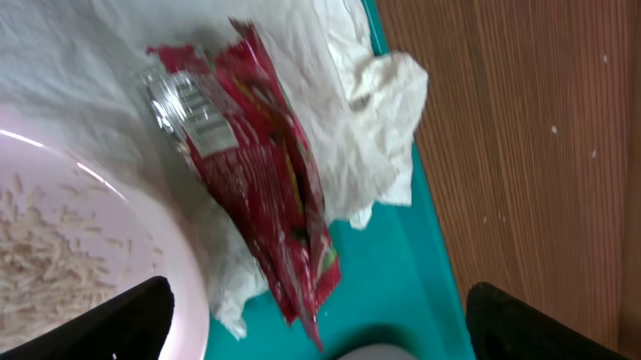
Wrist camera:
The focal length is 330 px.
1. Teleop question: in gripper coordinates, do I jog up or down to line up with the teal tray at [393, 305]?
down
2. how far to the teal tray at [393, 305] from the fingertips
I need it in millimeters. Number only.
142
